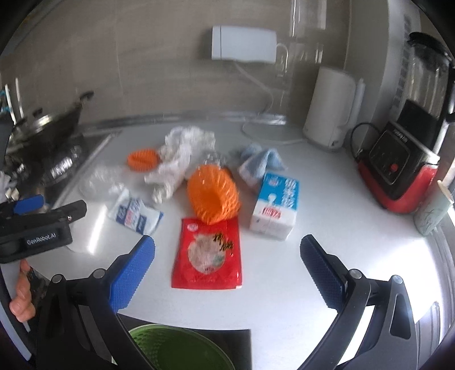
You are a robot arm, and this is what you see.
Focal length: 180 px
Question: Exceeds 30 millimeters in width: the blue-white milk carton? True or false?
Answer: True

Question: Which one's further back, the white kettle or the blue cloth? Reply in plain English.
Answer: The white kettle is further.

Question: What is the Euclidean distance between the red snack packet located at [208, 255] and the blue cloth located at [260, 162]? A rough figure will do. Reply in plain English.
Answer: Roughly 177 millimeters in a straight line.

